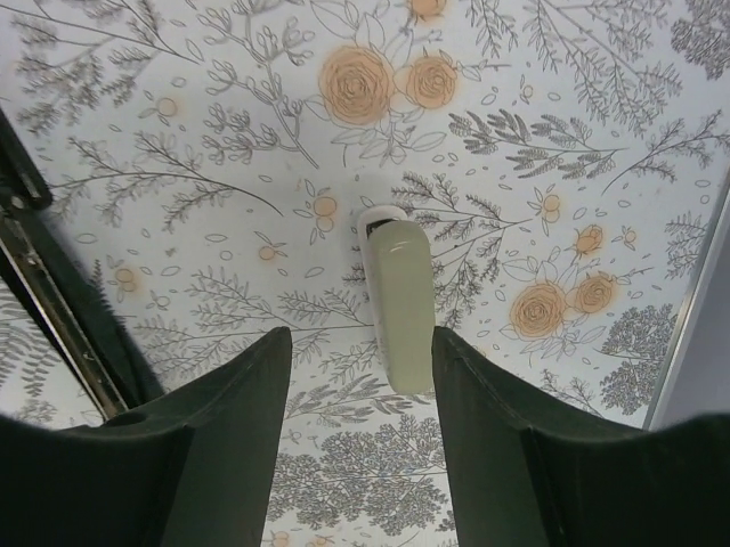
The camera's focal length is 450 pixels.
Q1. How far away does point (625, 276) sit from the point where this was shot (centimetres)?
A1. approximately 30.1 centimetres

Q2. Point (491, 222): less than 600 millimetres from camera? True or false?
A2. true

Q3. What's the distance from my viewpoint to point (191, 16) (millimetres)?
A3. approximately 212 millimetres

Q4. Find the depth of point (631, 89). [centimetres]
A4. approximately 26.0 centimetres

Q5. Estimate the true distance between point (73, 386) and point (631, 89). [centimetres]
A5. approximately 37.2 centimetres

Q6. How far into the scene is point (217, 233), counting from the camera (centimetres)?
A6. approximately 24.7 centimetres

